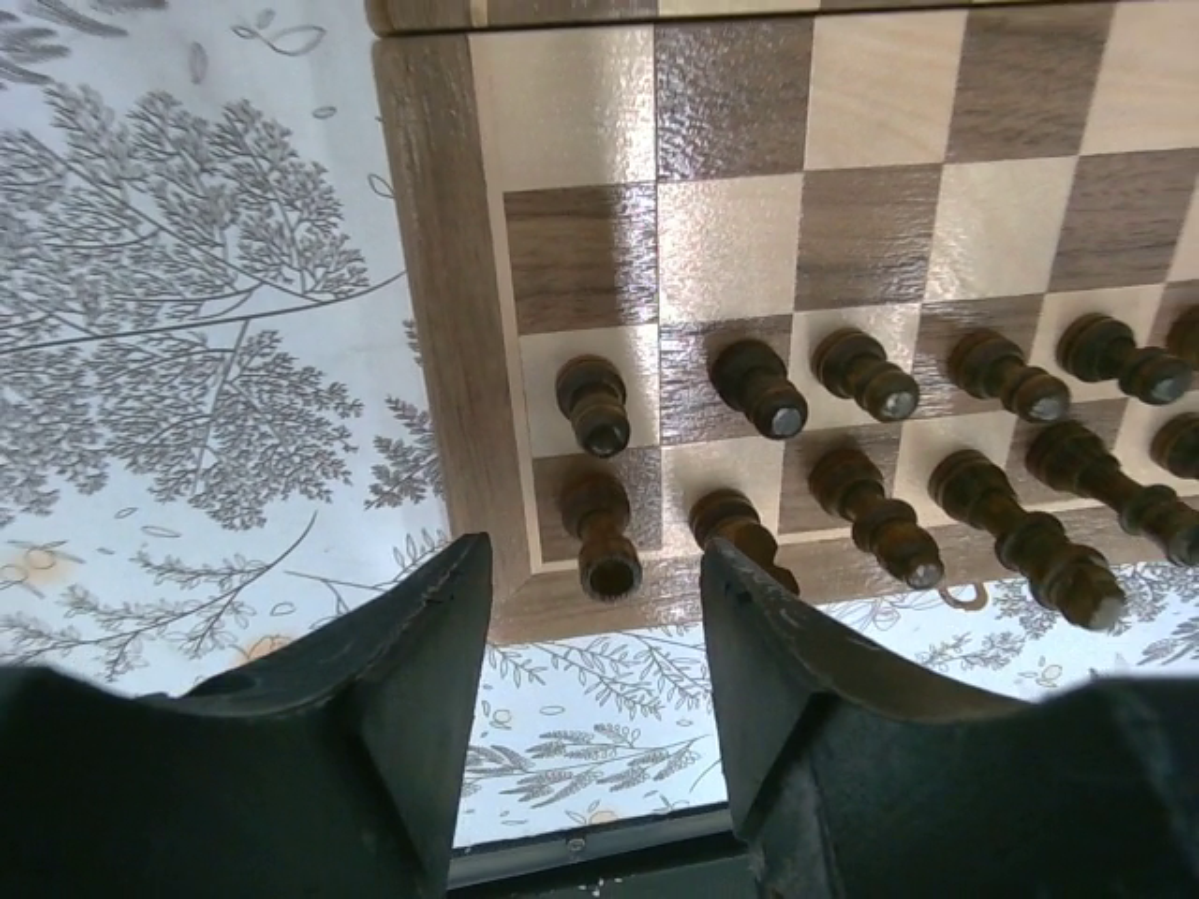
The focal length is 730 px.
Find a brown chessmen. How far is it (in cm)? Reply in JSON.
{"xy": [1072, 579], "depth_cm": 14.8}
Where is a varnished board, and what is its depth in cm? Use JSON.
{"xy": [680, 188], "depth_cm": 14.8}
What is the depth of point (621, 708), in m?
0.247
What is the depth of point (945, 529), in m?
0.198
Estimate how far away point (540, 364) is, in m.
0.161
